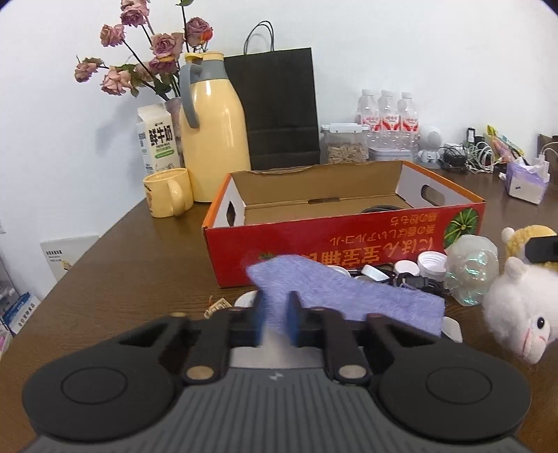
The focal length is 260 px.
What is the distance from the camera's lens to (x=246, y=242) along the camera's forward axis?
0.242m

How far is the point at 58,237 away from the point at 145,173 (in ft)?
1.907

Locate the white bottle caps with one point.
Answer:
(432,261)

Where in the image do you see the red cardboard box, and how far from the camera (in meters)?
(348, 244), 0.251 meters

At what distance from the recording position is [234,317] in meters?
0.096

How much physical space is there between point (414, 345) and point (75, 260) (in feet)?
4.035

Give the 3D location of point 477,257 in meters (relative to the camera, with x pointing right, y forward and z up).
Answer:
(0.179, 0.182, -0.022)

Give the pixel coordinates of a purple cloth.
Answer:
(334, 296)

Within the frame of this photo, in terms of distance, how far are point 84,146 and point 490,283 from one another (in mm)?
1069

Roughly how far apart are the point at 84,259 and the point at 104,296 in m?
0.150

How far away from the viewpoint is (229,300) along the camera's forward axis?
25.3 centimetres

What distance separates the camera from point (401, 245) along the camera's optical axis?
10.19 inches

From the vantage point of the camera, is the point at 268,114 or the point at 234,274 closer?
the point at 234,274

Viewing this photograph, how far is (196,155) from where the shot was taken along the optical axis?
1.584 feet

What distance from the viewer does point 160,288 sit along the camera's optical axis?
279 millimetres

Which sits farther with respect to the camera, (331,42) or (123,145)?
(123,145)

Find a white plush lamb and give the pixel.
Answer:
(519, 306)

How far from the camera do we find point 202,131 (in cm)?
45.8

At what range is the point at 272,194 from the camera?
460 mm

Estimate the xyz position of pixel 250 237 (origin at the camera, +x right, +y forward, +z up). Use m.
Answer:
(-0.024, 0.239, -0.004)

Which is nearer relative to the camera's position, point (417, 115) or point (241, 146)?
point (241, 146)
